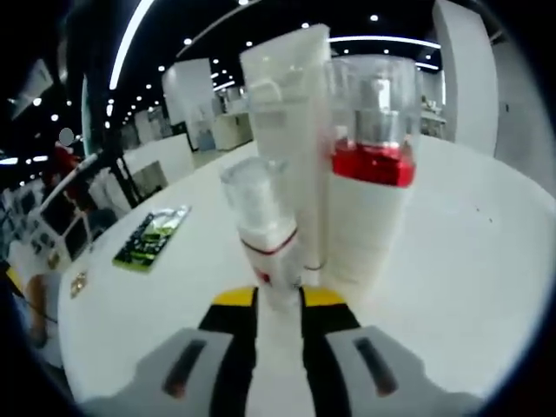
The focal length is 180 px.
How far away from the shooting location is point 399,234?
181 millimetres

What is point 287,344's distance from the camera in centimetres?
11.1

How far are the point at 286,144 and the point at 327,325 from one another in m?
0.087

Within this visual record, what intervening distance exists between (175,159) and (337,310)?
6.520 feet

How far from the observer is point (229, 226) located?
0.249 meters

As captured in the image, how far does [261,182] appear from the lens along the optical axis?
0.262 feet

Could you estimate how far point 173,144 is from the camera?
5.181 feet

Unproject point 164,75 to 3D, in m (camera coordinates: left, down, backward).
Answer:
(2.856, -3.270, -2.946)

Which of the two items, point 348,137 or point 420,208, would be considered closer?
point 348,137

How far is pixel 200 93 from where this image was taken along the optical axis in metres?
3.475

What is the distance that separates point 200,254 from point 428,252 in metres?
0.274

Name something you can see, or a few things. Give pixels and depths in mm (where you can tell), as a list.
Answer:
- green packet [152,236]: 249 mm
- tall white tube [291,130]: 82 mm
- small bottle [261,230]: 89 mm
- pump bottle [369,174]: 63 mm
- worktop [460,261]

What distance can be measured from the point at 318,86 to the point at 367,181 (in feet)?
0.149

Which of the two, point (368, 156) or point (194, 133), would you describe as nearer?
point (368, 156)

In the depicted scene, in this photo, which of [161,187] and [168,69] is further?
[168,69]

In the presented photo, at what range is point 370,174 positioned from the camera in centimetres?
6.2

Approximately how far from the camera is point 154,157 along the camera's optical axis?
144.4 cm

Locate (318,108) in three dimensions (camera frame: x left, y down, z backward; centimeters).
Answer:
(-1.7, -4.3, -7.1)
